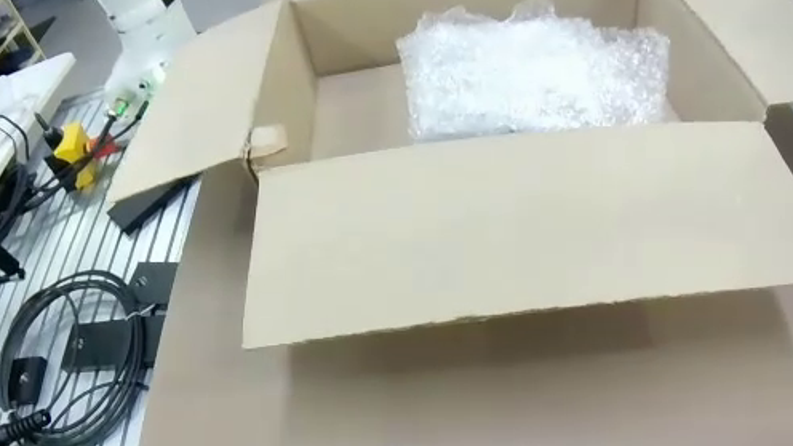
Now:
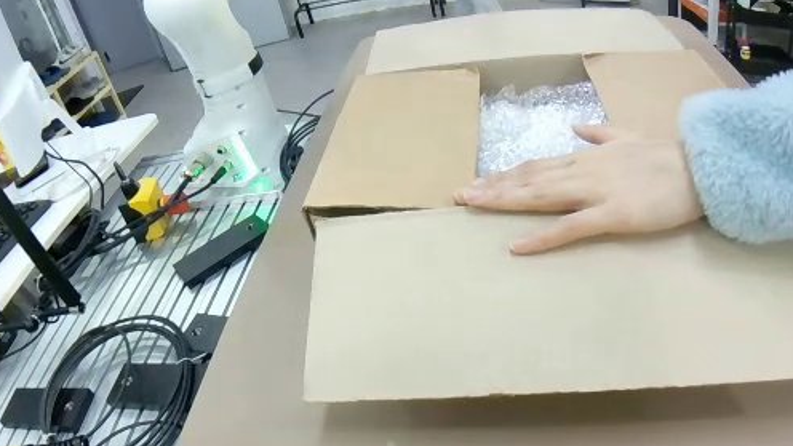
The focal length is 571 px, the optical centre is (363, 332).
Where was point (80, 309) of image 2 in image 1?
[20, 275]
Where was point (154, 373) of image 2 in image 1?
[104, 331]
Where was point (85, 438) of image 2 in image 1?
[46, 412]
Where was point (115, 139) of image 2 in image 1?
[33, 86]
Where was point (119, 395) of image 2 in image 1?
[72, 360]
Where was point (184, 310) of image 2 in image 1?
[125, 260]
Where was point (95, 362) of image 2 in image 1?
[42, 326]
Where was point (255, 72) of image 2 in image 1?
[168, 4]
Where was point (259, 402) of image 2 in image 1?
[220, 365]
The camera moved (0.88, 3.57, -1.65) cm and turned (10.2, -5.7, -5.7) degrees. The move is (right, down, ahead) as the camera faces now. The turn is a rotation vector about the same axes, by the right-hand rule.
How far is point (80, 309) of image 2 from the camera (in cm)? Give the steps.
Match in image 1: (20, 275)
Lens distortion: too large to triangulate
Depth by eye ≈ 68.9 cm
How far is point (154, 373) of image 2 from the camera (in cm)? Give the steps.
Match in image 1: (104, 331)
Lens distortion: too large to triangulate
Depth by eye ≈ 66.6 cm
